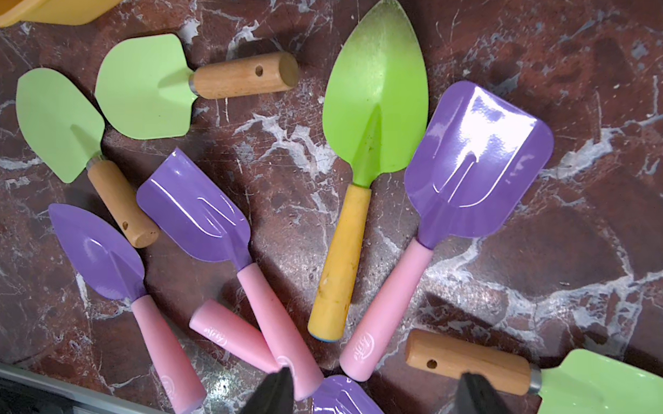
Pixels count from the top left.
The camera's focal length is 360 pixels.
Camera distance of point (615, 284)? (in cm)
21 centimeters from the camera.
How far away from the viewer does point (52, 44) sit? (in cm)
Roughly 34 centimeters from the viewpoint.
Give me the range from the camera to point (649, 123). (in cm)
Depth: 19 centimeters.
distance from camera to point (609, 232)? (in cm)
Close to 21 centimeters.
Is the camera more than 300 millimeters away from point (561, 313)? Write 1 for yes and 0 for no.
0
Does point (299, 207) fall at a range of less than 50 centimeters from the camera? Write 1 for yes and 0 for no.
1
